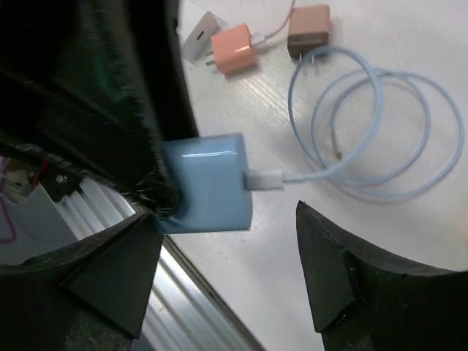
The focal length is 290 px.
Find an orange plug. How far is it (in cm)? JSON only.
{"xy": [234, 50], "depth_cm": 31.2}
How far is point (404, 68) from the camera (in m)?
0.279
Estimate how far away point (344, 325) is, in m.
0.079
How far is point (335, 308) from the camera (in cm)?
8.5
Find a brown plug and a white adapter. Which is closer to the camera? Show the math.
Brown plug: pixel (309, 25), depth ~ 28.8 cm
White adapter: pixel (201, 35), depth ~ 34.1 cm
Depths: 28.8 < 34.1
Closer: brown plug
